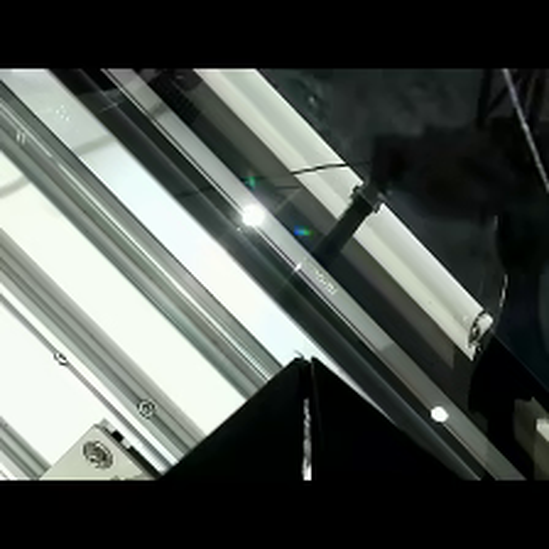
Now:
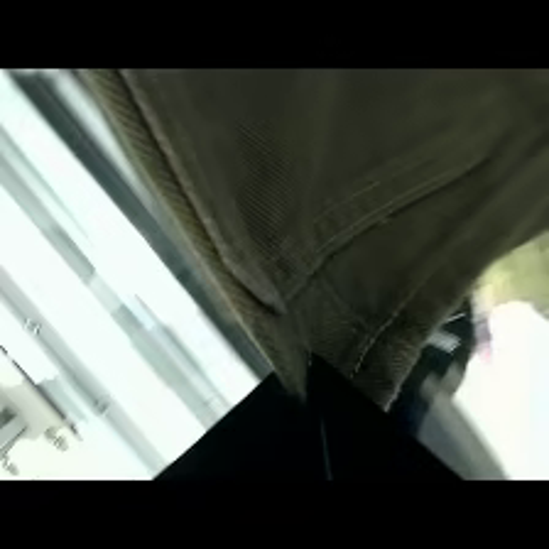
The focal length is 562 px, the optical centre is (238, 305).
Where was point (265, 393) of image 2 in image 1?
on the gripper
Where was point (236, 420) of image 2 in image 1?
on the gripper
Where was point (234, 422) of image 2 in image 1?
on the gripper
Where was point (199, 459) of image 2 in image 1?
on the gripper
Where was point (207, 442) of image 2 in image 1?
on the gripper
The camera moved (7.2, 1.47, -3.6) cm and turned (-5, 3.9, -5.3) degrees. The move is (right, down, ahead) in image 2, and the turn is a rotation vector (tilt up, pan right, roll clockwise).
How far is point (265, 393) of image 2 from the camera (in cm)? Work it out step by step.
Match in image 1: it moves with the camera, so can't triangulate
Depth by eye ≈ 13.8 cm
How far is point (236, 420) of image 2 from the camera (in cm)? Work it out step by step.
Match in image 1: it moves with the camera, so can't triangulate
Depth by eye ≈ 12.2 cm
